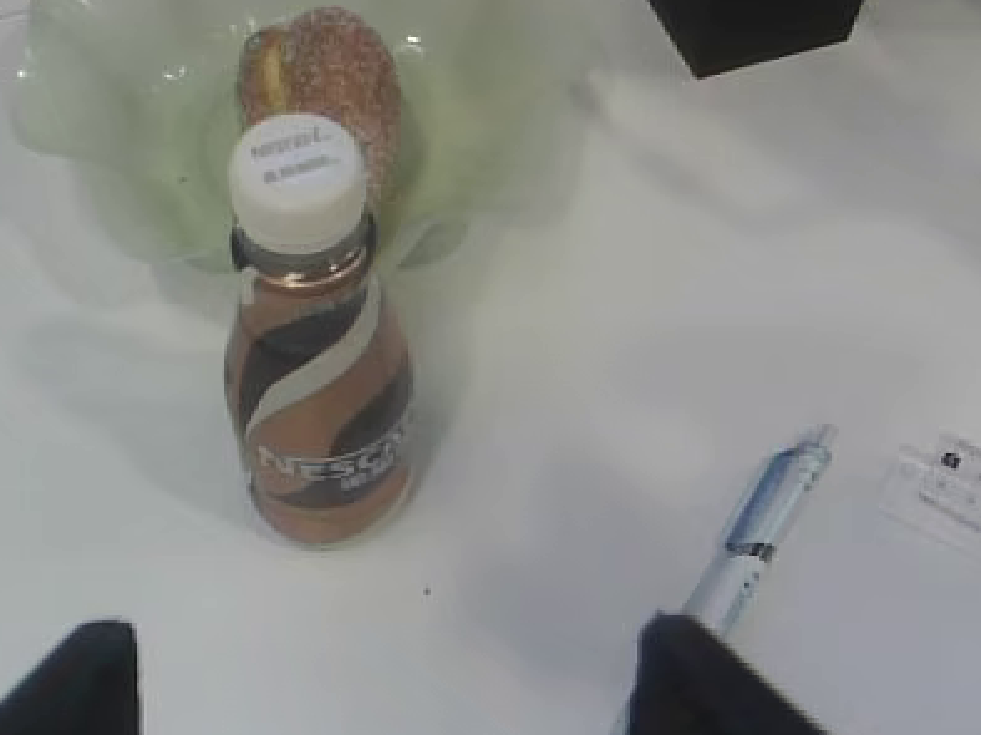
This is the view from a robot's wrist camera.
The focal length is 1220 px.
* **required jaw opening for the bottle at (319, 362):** 1.8 inches
